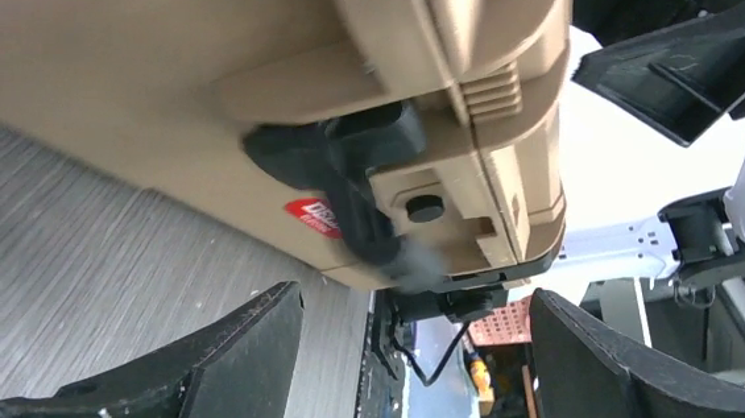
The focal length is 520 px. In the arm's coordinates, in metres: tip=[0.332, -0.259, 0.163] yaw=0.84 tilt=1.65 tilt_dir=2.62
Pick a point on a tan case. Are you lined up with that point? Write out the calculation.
Tan case: pixel (160, 34)
Spot straight below the gripper: (16, 395)
Gap right in the image ≈ -0.080 m (measured in the arm's xy plane; from this camera angle, the point appears right of the landing spot)
Gap up in the image ≈ 0.060 m
Image right, in the arm's axes = (cos(yaw), sin(yaw)) = (cos(0.84), sin(0.84)) = (0.667, 0.745)
Image up, in the arm's axes = (-sin(yaw), cos(yaw)) = (-0.745, 0.667)
Move = gap right * image right + gap up * image up = -0.080 * (0.667, 0.745) + 0.060 * (-0.745, 0.667) = (-0.098, -0.020) m
Goal = tip + move = (0.332, -0.259) + (-0.098, -0.020) = (0.234, -0.279) m
Distance to move = sqrt((-0.098)^2 + (-0.020)^2) = 0.100 m
Lined up (within 0.02 m)? 0.100 >= 0.02, so no
